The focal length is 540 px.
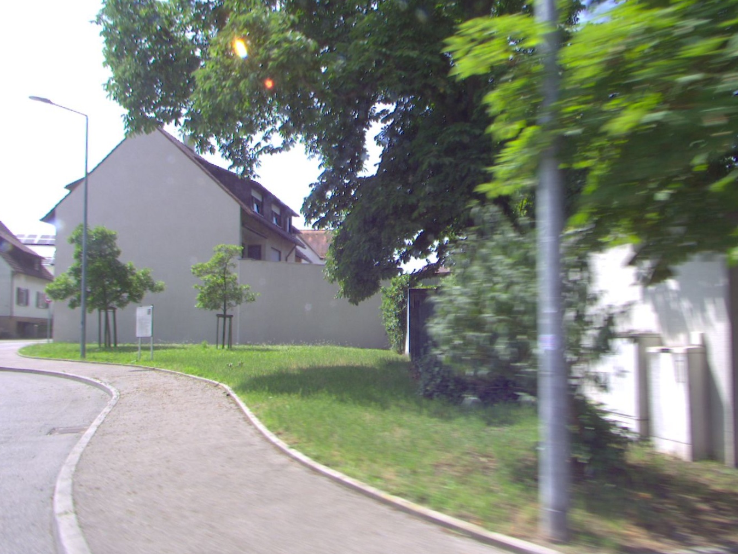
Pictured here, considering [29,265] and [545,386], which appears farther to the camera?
[29,265]

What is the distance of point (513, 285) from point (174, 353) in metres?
16.5

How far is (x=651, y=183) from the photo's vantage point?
2894 millimetres

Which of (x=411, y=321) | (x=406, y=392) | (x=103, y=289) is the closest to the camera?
(x=406, y=392)

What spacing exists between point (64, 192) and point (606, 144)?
102 feet

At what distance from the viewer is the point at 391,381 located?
1027cm

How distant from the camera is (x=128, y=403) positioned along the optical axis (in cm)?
884

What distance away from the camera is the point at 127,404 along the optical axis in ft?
28.6

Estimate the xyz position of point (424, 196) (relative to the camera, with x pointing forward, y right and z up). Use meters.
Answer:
(10.08, 1.04, 1.43)

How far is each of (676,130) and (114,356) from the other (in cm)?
1842

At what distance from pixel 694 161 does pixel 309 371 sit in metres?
10.1

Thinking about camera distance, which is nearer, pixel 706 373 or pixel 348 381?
pixel 706 373

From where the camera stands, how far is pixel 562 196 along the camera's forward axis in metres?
3.23

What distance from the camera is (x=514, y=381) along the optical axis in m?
4.13

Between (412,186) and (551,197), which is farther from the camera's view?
(412,186)

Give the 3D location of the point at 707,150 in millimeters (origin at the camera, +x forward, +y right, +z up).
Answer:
(2656, 1693, 606)

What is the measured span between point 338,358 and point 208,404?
23.1 feet

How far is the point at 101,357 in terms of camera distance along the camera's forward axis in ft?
58.7

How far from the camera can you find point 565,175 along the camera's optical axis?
3.27 m

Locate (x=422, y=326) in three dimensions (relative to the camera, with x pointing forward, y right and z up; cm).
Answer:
(1145, 116, -102)

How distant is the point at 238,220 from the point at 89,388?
56.2 ft

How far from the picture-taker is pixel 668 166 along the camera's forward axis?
9.21 feet

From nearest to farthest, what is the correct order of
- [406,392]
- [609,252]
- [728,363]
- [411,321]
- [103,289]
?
[609,252] < [728,363] < [406,392] < [411,321] < [103,289]
